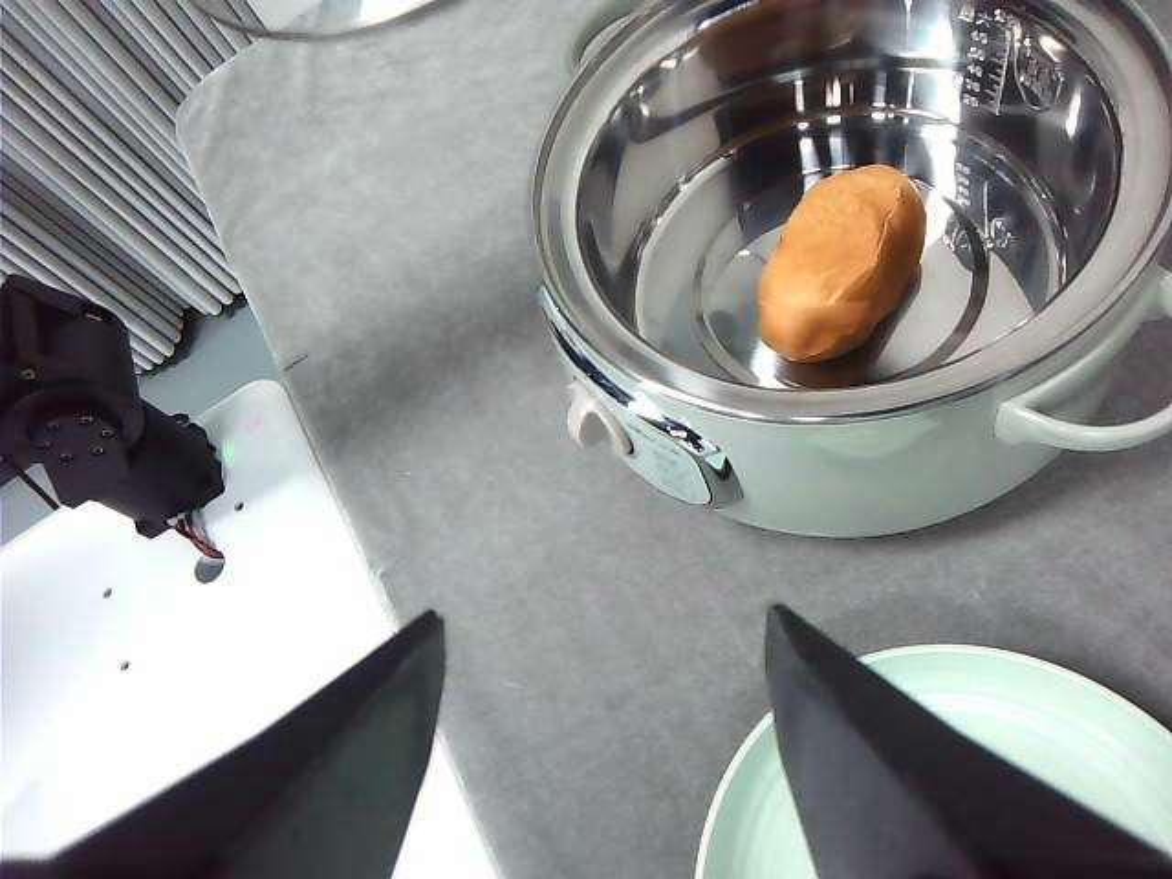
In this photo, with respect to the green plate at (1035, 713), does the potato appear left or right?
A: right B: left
B
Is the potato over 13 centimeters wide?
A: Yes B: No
B
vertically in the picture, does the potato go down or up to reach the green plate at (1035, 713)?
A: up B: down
B
